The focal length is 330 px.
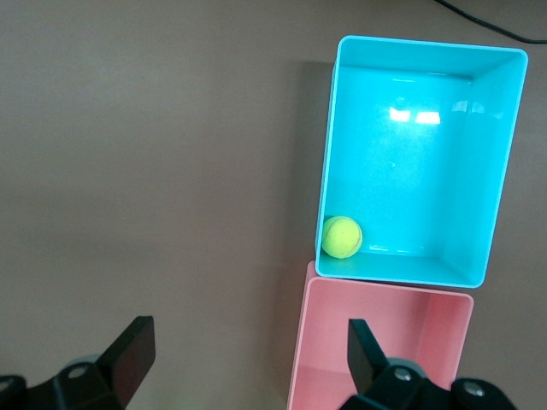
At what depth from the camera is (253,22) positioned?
1.646ft

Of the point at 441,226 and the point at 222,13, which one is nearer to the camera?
the point at 222,13

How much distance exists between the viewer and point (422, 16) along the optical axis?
49.8 centimetres

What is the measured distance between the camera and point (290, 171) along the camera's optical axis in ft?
1.77

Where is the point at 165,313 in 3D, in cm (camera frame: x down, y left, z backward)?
(18.9, 19.5, -58.4)

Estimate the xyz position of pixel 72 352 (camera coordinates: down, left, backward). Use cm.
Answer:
(26.8, 37.2, -59.9)

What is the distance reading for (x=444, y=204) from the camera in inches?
21.49

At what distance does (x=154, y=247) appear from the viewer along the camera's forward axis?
22.19 inches

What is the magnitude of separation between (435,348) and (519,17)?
534 mm

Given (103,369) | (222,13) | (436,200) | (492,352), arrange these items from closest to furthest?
(103,369) < (222,13) < (436,200) < (492,352)

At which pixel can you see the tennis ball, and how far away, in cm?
[341, 237], 50.3 cm

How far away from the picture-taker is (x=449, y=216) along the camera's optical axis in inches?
21.58

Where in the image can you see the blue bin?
(329, 154)

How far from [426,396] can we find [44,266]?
0.65 metres

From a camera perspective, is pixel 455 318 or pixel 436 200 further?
pixel 436 200

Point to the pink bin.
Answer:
[385, 342]

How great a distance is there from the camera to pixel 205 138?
1.746 ft

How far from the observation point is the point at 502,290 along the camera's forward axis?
56.9cm

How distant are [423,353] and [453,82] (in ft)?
1.50

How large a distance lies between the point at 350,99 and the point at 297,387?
51.6 cm
